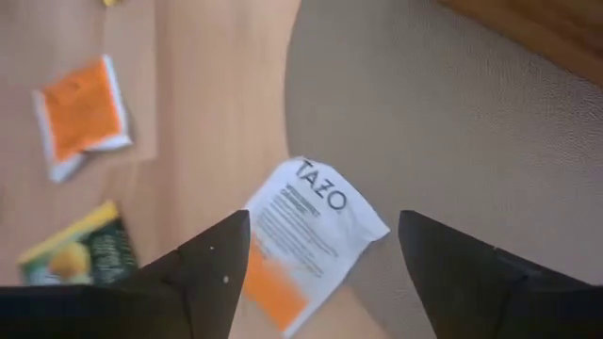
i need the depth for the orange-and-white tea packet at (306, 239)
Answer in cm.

Around 16.4 centimeters.

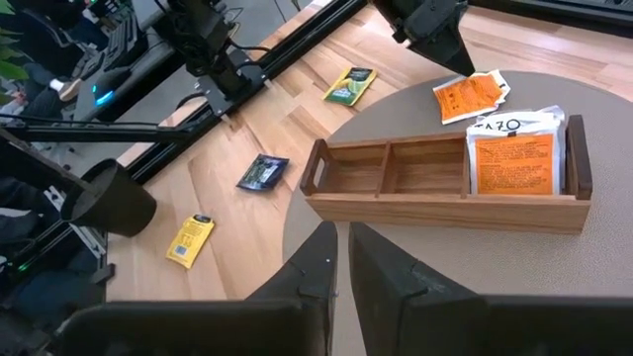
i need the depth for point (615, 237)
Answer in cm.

Around 24.4 centimeters.

